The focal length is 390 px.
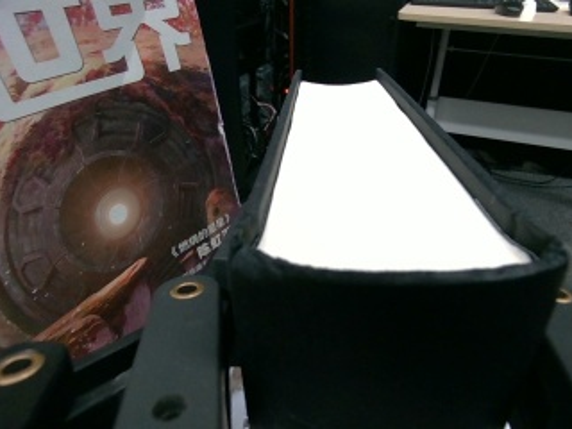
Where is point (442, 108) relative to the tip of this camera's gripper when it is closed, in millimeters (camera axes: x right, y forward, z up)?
(630, 1447, 447)

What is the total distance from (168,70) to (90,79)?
3.4cm

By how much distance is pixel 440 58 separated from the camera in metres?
1.400

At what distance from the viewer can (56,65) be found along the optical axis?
14.0cm

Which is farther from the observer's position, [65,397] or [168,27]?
[168,27]

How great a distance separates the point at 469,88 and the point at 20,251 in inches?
69.66

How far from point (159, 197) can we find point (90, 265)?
0.041 m

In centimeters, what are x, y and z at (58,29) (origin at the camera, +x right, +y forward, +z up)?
(-7.7, 13.8, 6.3)

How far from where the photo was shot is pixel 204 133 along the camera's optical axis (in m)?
0.196

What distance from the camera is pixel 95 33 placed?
14.7 centimetres

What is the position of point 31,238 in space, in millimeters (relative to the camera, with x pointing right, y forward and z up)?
(-90, 145, -9)

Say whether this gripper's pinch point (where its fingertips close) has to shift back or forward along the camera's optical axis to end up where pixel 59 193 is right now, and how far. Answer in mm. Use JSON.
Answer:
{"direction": "forward", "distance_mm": 39}

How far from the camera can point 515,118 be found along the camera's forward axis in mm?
1483

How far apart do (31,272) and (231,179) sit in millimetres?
103

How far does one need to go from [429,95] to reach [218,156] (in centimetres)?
153.5

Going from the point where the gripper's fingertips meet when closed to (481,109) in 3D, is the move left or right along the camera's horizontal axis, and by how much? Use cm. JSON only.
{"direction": "right", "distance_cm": 77.6}

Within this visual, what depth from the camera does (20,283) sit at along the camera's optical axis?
145 mm

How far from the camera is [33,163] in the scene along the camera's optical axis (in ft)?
0.461

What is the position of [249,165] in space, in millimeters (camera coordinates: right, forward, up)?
(-150, 1653, 206)

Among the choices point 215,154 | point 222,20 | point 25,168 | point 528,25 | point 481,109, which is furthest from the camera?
point 481,109

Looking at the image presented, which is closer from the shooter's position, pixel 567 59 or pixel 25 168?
pixel 25 168

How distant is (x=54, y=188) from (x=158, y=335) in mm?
107

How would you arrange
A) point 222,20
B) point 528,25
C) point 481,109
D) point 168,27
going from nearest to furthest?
point 168,27
point 528,25
point 222,20
point 481,109

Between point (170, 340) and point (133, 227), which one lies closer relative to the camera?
point (170, 340)

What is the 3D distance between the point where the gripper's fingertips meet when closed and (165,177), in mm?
107

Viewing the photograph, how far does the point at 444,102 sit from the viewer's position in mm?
1546

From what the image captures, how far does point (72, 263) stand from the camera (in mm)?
159
